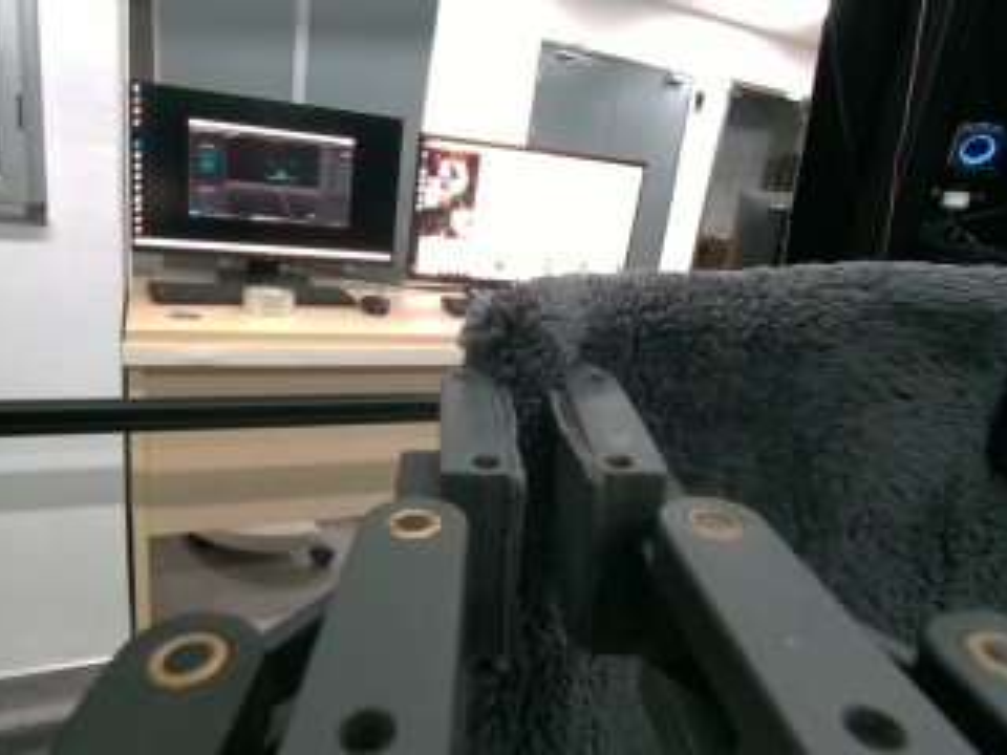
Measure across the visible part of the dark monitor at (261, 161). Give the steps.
Actual size ~ 35.1 cm
Opposite edges: (249, 258), (270, 102)
Size in the image = sqrt((270 - 249)**2 + (258 - 102)**2) = 157 px
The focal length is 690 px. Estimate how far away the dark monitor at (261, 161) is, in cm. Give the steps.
Distance = focal length * actual size / size in the image = 690 * 35.1 / 157 = 154.3 cm
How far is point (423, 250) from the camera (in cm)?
170.4
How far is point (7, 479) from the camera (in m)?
1.147
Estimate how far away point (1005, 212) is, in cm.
125.8
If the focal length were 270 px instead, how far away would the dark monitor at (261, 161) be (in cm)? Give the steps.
Distance = focal length * actual size / size in the image = 270 * 35.1 / 157 = 60.4 cm
